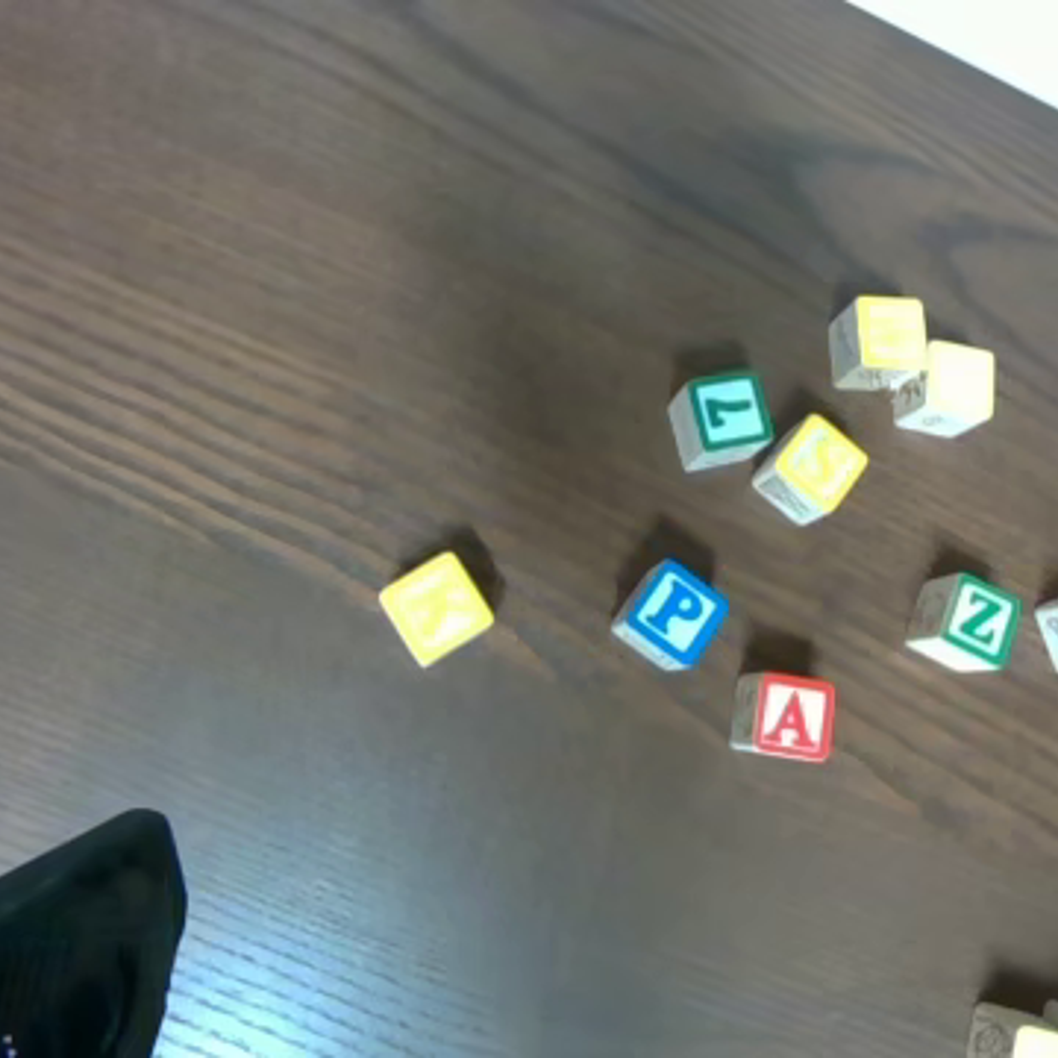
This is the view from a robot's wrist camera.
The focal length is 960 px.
[request] Measured side to side, is the yellow cube at (944, 398) larger than 2 inches? Write 1 for yes and 0 for no.
[reply] 0
[request] Is the blue-lettered cube at (671, 615)'s width bigger than 0.7 inches? Write 1 for yes and 0 for no.
[reply] 1
[request] Measure the straight-line distance from the blue-lettered cube at (671, 615) to the yellow cube at (944, 398). Answer in a sentence.
[reply] The distance of the blue-lettered cube at (671, 615) from the yellow cube at (944, 398) is about 5.8 inches.
[request] How far does the blue-lettered cube at (671, 615) lie from the point of view of this shot? Answer in a sentence.
[reply] The blue-lettered cube at (671, 615) has a depth from the camera of 13.9 inches.
